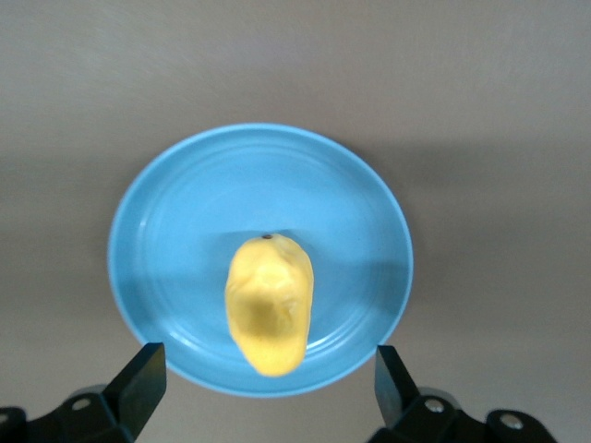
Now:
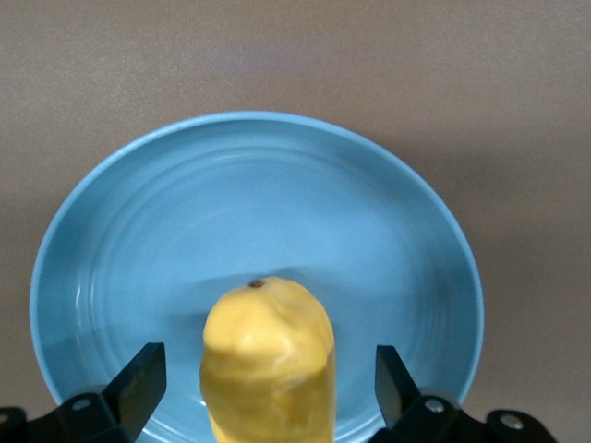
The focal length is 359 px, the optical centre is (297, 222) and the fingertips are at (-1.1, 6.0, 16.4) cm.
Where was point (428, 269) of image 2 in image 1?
[381, 241]
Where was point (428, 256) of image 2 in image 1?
[382, 232]
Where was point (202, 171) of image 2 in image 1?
[232, 158]
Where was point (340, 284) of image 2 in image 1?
[321, 244]
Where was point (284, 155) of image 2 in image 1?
[288, 151]
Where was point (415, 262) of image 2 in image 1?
[373, 235]
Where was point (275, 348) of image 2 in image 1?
[279, 275]
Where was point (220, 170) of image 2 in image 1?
[242, 158]
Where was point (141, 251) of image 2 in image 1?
[185, 208]
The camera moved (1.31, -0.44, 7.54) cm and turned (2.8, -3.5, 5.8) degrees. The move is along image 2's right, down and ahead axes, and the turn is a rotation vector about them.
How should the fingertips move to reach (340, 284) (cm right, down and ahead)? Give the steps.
Match in image 1: (321, 244)
Lens distortion: small
Corrected for the turn = (321, 244) rotated by (-2.8, 3.5, -5.8) degrees = (346, 258)
Shift in y = 258 - 284 = -26 px
Pixels from centre = 258 - 222 = 36 px
Depth = (focal length · move down - pixels from centre · move ahead) / shift = (359 · (-0.44) - 36 · 7.54) / (-26) = (-157.96 - 271.44) / (-26) = -429.4 / (-26) = 16.5 cm
Right of the camera = (x - centre x) · depth / focal length = (340 - 297) · 16.5 / 359 = 2.0 cm
Down from the camera = (y - centre y) · depth / focal length = (284 - 222) · 16.5 / 359 = 2.8 cm
From the fingertips = (right, down, depth) - fingertips = (2.0, 2.8, 16.5) - (-1.1, 6.0, 16.4) = (3.1, -3.2, 0.1) cm
Would the fingertips close on that exact spot? no
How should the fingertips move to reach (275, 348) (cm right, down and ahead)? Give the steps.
Match in image 1: (279, 275)
Lens distortion: small
Corrected for the turn = (279, 275) rotated by (-2.8, 3.5, -5.8) degrees = (307, 293)
Shift in y = 293 - 348 = -55 px
Pixels from centre = 293 - 222 = 71 px
Depth = (focal length · move down - pixels from centre · move ahead) / shift = (359 · (-0.44) - 71 · 7.54) / (-55) = (-157.96 - 535.34) / (-55) = -693.3 / (-55) = 12.6 cm
Right of the camera = (x - centre x) · depth / focal length = (275 - 297) · 12.6 / 359 = -0.8 cm
Down from the camera = (y - centre y) · depth / focal length = (348 - 222) · 12.6 / 359 = 4.4 cm
From the fingertips = (right, down, depth) - fingertips = (-0.8, 4.4, 12.6) - (-1.1, 6.0, 16.4) = (0.3, -1.6, -3.8) cm
Would the fingertips close on that exact spot? no
